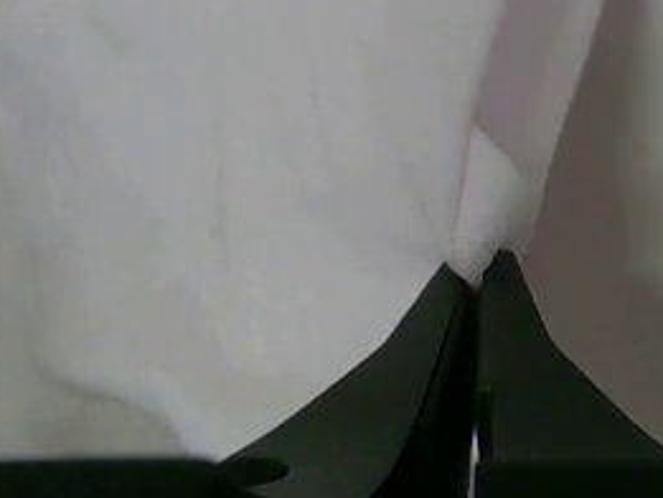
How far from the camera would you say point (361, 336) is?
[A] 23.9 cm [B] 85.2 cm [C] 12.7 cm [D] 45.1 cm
A
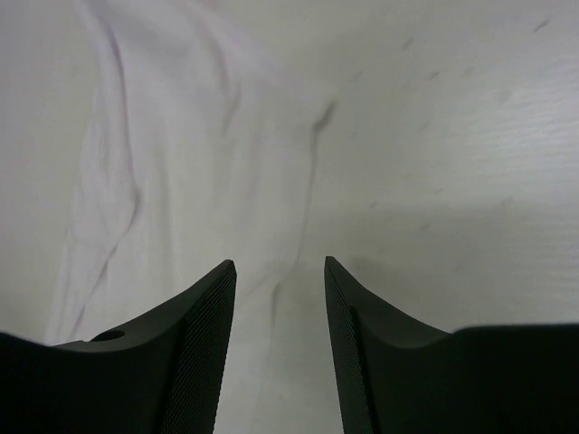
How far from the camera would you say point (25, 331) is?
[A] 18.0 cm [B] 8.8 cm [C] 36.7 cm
C
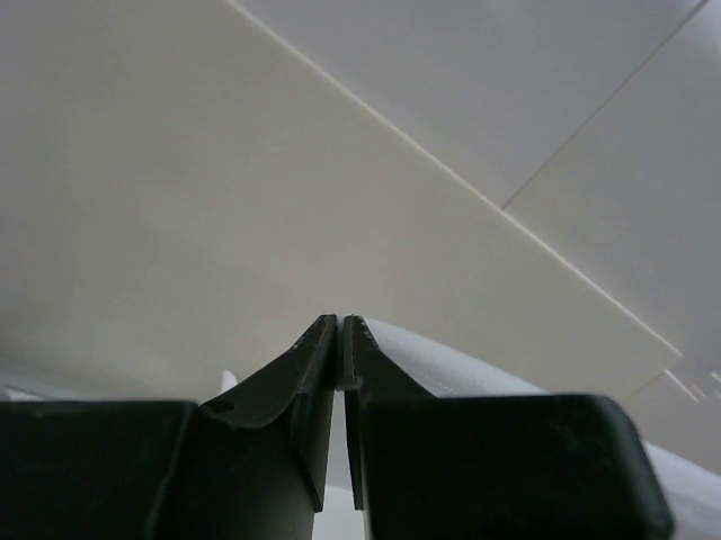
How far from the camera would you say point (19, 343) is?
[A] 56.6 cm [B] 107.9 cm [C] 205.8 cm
A
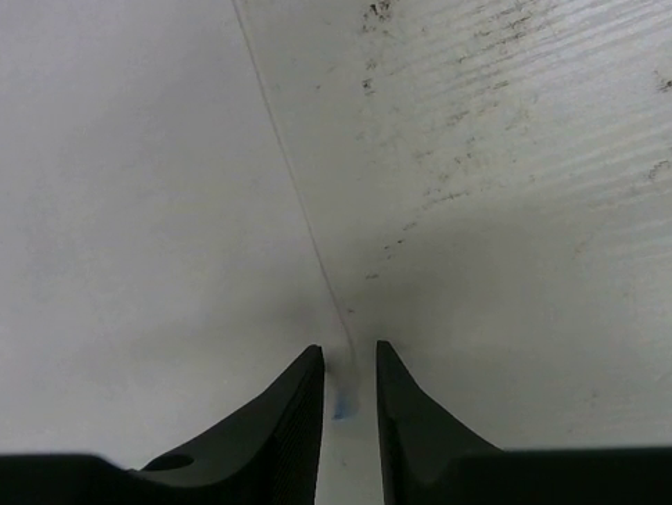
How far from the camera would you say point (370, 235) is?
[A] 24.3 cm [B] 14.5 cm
B
